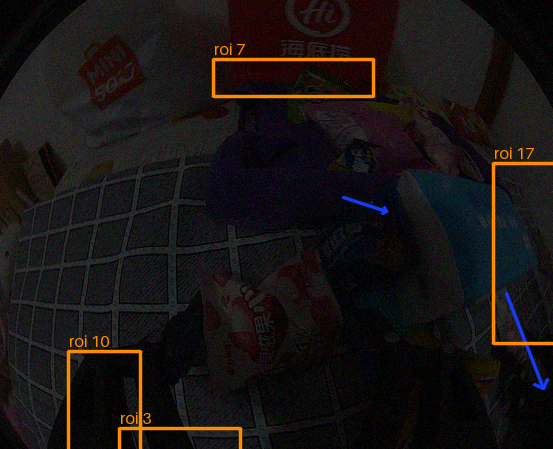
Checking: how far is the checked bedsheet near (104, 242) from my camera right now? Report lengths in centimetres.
Approximately 13.4 cm.
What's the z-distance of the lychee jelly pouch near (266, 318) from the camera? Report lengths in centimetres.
Looks like 9.2 cm.
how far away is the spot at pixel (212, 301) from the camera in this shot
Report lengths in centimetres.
Roughly 9.8 cm.
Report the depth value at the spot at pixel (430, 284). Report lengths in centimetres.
I'd say 8.9 cm.
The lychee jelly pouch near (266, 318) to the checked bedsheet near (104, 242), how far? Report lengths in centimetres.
Roughly 14.5 cm.
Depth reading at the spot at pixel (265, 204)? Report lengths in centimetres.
12.6 cm or so.
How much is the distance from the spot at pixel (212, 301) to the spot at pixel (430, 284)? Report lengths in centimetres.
It's about 11.4 cm.
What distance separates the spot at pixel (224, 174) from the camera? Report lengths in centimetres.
Roughly 12.7 cm.
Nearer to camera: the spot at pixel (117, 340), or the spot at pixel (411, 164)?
Should be the spot at pixel (117, 340).
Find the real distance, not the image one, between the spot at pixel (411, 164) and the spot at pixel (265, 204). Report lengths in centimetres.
Just about 12.0 cm.
